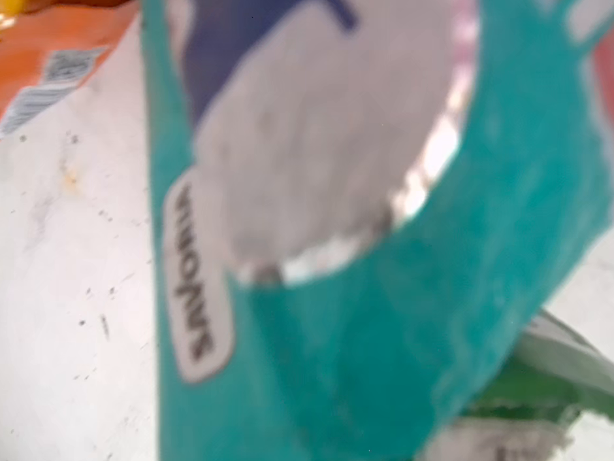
Give me the range from the camera to the spot at pixel (x=134, y=220). Measure in cm. Digits only.
17.9
Is the spot at pixel (x=29, y=356) less than 39 centimeters away from where the picture was taken?
Yes
40 centimeters — is the spot at pixel (x=91, y=408) closer than that to the camera?
Yes
Report the depth value at the spot at pixel (x=583, y=294). Measure in cm. Digits only.
10.8
What's farther from the viewpoint: the spot at pixel (x=136, y=168) or the spot at pixel (x=119, y=405)?
spot at pixel (x=119, y=405)
